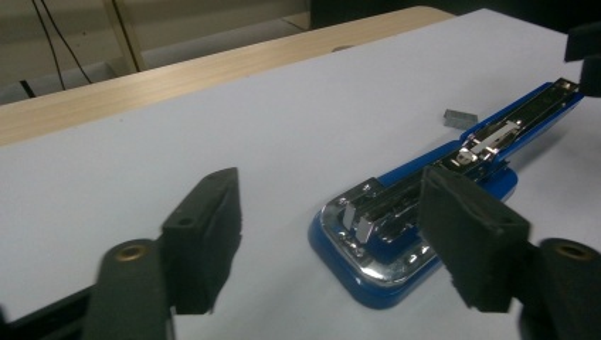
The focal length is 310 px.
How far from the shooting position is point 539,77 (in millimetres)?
307

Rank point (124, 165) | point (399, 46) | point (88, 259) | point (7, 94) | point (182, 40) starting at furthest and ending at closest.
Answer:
point (182, 40) → point (7, 94) → point (399, 46) → point (124, 165) → point (88, 259)

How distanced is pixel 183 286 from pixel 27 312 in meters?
0.11

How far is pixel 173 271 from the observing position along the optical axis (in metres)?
0.07

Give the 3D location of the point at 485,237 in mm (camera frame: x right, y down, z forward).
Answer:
(40, 15, 67)

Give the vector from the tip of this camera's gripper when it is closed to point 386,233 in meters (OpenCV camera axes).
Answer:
(0.029, 0.021, 0.024)

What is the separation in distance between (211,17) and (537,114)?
4.559 feet

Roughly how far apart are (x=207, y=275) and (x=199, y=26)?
4.758 feet

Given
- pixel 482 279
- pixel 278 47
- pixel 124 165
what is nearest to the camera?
pixel 482 279

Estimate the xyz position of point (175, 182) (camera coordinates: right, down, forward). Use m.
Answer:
(-0.076, 0.007, 0.187)

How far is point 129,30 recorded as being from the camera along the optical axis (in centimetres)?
114.6

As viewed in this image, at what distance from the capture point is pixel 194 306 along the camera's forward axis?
0.07 metres

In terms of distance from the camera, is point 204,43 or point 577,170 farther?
point 204,43

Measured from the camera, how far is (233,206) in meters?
0.09

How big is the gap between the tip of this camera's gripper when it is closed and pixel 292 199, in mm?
70

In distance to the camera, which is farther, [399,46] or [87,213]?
[399,46]

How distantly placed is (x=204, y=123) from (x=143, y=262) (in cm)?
17.7

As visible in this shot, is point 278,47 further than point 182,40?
No

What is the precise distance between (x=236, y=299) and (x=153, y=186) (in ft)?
0.29

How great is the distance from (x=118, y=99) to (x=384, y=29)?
0.35m

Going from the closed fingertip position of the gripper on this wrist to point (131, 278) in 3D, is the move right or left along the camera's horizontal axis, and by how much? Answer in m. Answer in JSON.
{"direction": "left", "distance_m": 0.042}

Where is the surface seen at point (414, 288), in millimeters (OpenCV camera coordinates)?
(54, 56, 145)

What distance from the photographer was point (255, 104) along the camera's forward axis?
249 mm

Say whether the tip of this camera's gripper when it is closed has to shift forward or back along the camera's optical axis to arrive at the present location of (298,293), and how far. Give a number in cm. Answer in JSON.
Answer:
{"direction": "forward", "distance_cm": 2.8}

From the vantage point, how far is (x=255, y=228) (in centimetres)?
16.6

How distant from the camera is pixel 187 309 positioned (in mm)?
72

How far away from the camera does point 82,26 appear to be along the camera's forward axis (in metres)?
1.04
